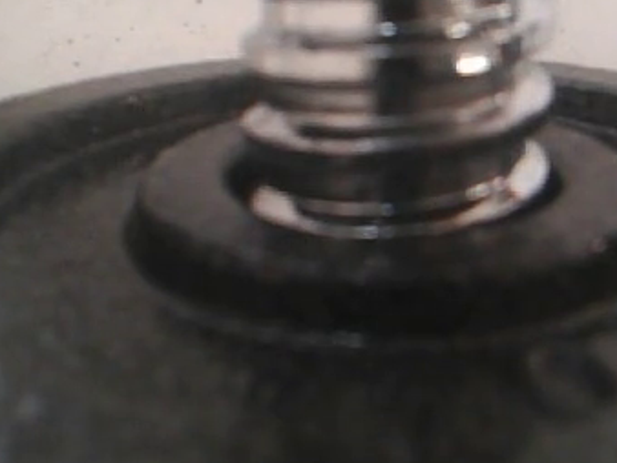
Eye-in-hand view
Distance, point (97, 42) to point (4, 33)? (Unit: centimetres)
About 1.6 cm.
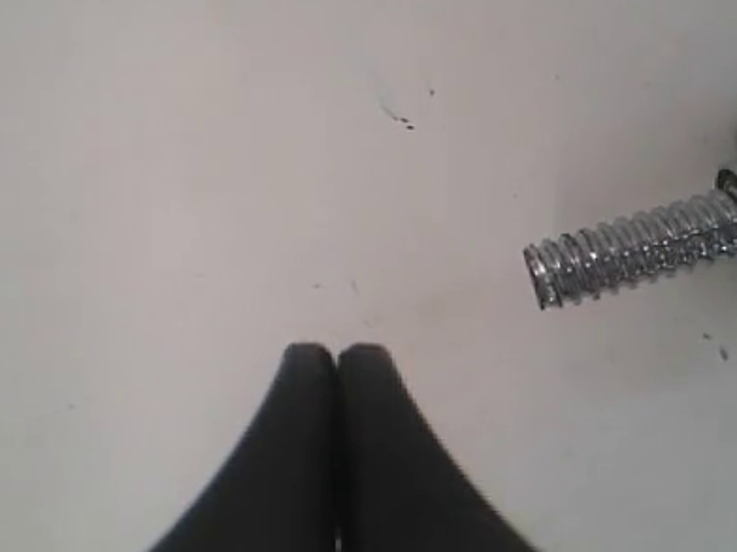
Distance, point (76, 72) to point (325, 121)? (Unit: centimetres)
About 10.5 cm.
